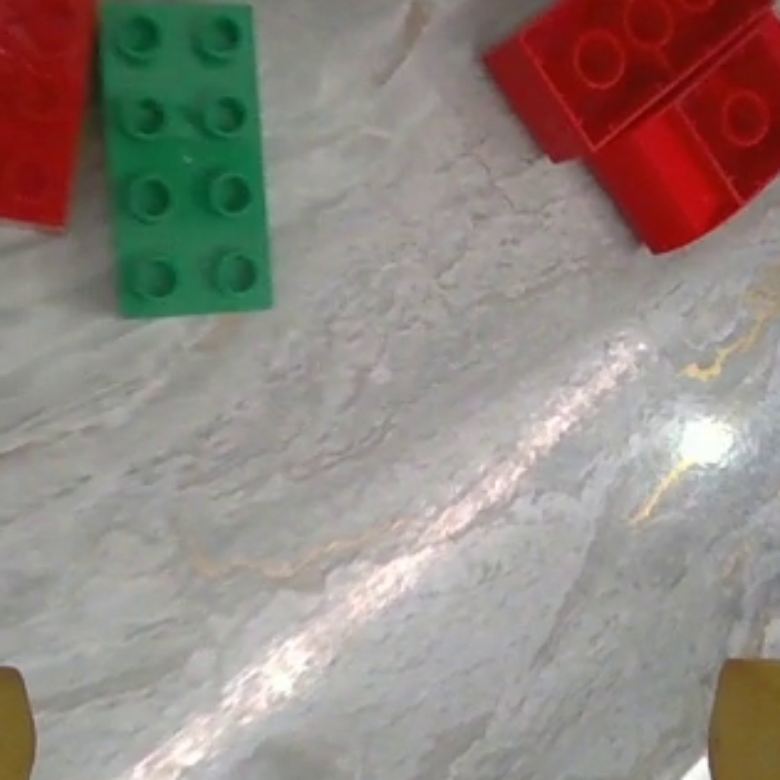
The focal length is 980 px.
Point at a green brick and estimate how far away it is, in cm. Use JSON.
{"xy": [189, 157], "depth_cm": 19.8}
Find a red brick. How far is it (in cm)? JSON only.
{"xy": [1, 53], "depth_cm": 18.7}
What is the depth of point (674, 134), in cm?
22.8
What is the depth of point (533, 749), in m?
0.246
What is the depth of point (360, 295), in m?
0.229
